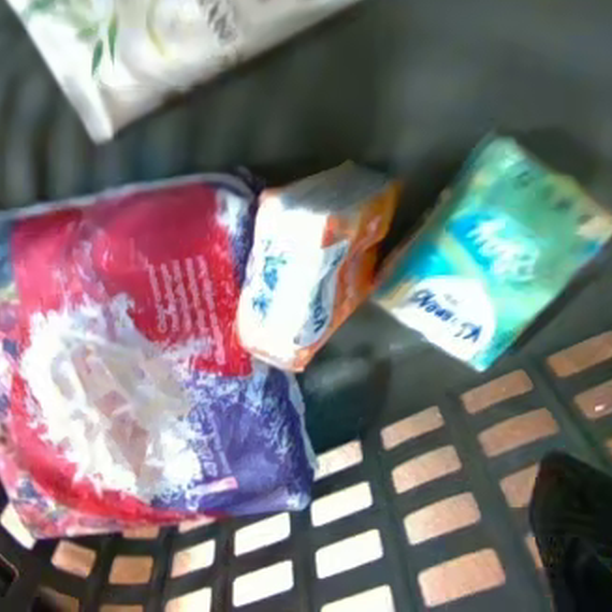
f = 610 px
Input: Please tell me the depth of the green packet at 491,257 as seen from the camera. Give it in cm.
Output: Approx. 21.0 cm
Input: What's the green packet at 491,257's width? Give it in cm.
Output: Approx. 5.0 cm
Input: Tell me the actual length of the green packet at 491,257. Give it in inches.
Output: Approx. 2.8 in
